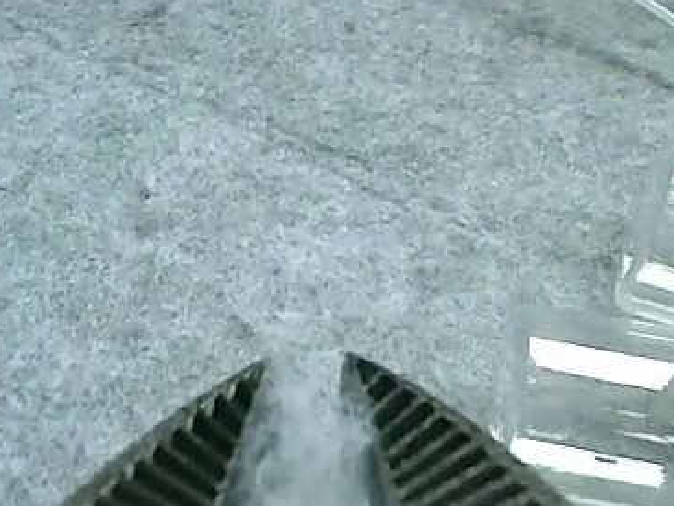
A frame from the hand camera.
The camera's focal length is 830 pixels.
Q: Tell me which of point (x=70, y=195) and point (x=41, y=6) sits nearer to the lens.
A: Point (x=70, y=195).
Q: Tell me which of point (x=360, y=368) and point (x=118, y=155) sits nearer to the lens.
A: Point (x=360, y=368).
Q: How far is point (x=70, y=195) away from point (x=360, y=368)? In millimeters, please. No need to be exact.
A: ~132 millimetres.
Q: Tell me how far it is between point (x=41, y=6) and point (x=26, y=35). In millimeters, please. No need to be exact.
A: ~14 millimetres.
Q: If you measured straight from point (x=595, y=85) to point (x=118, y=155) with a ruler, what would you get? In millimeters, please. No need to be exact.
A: ~145 millimetres.
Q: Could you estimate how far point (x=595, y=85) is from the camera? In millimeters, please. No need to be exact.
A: ~254 millimetres.
